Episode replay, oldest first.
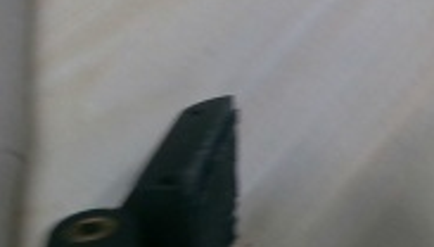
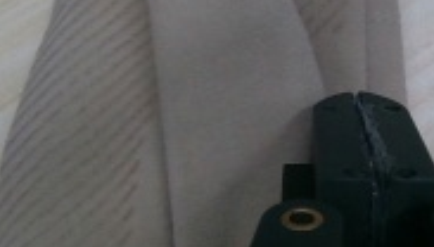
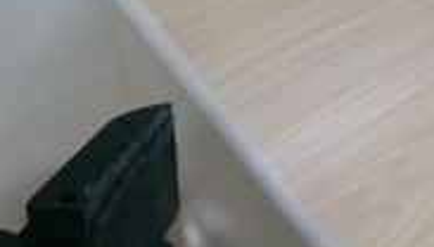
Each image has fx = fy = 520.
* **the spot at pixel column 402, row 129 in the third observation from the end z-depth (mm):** 126
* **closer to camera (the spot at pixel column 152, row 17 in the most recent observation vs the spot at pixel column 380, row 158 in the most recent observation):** spot at pixel column 380, row 158 in the most recent observation
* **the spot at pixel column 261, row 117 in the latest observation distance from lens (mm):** 330
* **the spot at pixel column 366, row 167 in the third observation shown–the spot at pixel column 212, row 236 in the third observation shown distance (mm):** 107
